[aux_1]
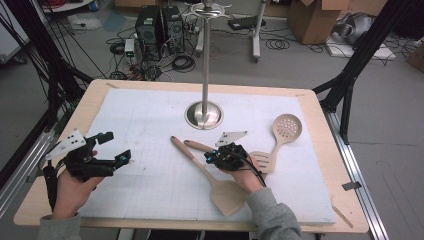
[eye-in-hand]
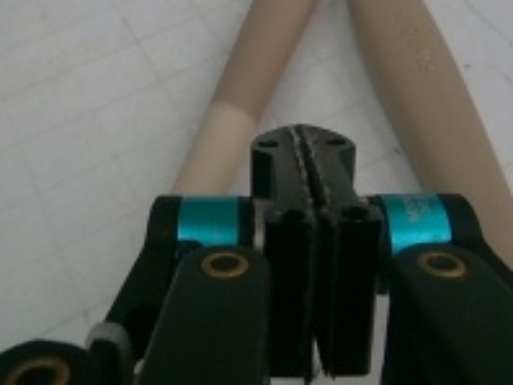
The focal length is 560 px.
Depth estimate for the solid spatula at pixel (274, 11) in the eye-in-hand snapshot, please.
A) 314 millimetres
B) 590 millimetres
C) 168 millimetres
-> C
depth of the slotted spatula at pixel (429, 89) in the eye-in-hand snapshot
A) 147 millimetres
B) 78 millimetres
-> A
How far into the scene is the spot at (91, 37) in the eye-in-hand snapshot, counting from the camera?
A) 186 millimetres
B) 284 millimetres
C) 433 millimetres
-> A
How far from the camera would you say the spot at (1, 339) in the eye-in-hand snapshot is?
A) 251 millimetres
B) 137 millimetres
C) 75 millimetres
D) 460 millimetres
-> B
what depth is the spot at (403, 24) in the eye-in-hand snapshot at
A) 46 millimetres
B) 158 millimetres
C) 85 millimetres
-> B
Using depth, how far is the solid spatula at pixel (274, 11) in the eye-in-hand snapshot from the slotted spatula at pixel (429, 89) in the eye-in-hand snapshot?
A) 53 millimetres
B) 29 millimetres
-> A
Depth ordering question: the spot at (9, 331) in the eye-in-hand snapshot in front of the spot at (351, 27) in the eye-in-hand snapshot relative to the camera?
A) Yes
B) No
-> A
